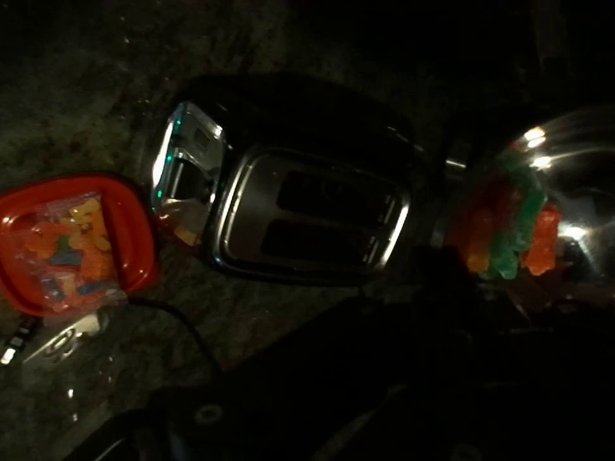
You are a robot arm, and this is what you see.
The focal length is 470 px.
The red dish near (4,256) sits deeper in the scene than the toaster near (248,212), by 8.6 cm.
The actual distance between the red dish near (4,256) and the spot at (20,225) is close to 3.8 cm.
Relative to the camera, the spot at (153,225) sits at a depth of 56.9 cm.
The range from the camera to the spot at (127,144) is 53.7 cm.
